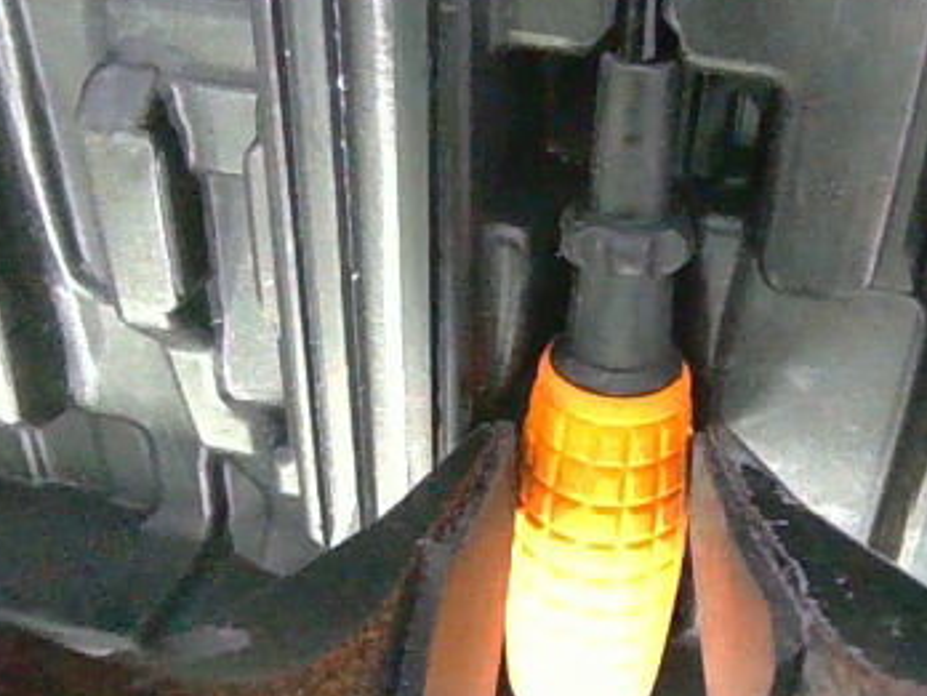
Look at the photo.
(1) distance from camera to the screwdriver (inches)?
Solution: 6 inches
